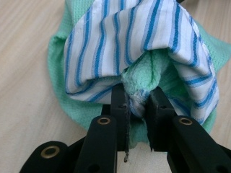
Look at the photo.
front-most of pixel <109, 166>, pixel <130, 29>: pixel <109, 166>
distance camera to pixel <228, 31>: 19 cm
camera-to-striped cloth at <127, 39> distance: 8 cm
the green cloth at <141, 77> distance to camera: 9 cm
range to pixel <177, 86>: 10 cm
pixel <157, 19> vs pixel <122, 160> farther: pixel <122, 160>
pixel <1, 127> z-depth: 13 cm
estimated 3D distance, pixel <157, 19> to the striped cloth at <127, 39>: 2 cm
